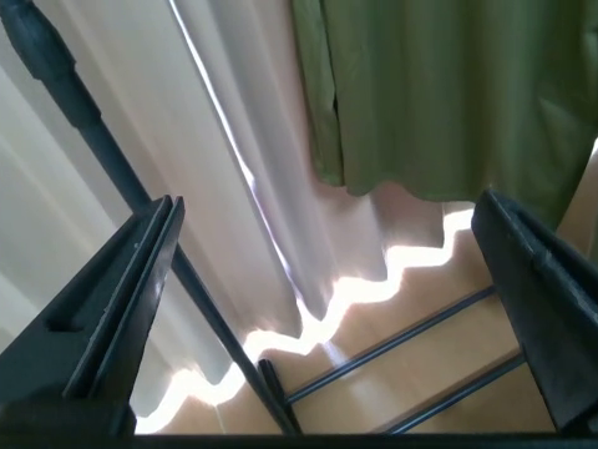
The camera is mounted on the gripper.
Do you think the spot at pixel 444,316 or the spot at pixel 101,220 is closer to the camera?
the spot at pixel 101,220
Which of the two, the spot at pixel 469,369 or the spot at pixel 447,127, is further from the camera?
the spot at pixel 469,369
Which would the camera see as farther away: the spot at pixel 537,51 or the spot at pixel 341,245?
the spot at pixel 341,245
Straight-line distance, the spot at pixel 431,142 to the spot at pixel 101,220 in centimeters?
47.4 cm
